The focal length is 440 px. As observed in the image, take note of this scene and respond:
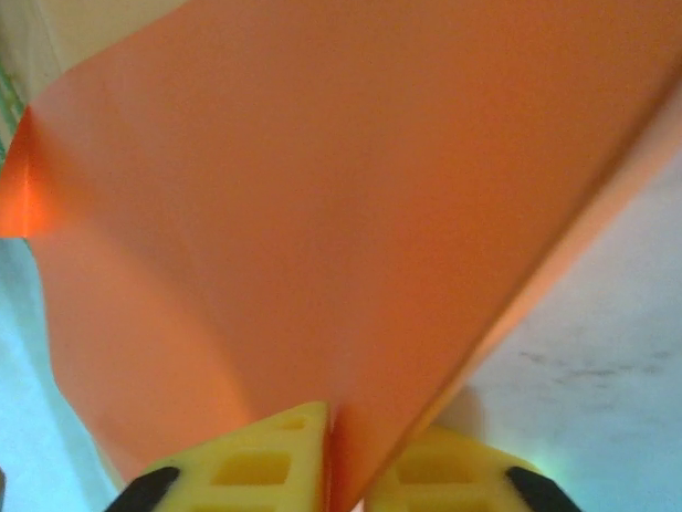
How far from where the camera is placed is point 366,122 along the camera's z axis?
0.073 m

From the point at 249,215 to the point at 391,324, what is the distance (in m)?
0.046

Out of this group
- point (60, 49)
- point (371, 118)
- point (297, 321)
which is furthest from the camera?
point (60, 49)

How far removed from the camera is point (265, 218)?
98 mm

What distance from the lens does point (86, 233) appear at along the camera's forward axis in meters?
0.181

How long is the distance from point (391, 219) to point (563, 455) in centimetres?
4.3

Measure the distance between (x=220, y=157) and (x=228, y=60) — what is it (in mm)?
22

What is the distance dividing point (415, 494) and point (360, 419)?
2.3cm

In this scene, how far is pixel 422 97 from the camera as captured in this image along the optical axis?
6.4 centimetres

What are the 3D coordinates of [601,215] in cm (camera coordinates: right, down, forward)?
(3.0, -0.5, 5.0)

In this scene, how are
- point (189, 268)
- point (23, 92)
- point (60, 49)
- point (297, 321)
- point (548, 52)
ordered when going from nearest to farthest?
point (548, 52) → point (297, 321) → point (189, 268) → point (60, 49) → point (23, 92)

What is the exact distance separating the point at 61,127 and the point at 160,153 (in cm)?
8.6

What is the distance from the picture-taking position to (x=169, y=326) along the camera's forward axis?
5.72 inches

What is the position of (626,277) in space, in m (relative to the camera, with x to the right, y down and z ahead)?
(0.033, 0.002, 0.050)

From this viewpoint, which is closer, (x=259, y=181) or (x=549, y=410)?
(x=549, y=410)

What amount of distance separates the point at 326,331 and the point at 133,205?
9.5cm

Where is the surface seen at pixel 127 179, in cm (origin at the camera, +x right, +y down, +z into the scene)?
(-7.2, -2.6, 14.7)

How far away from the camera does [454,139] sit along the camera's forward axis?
0.201 feet

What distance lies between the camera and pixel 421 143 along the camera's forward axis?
6.5cm

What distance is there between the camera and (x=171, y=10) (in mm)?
110

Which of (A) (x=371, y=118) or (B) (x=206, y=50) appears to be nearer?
(A) (x=371, y=118)

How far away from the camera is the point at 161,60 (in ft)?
0.383

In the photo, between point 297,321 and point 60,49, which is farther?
point 60,49
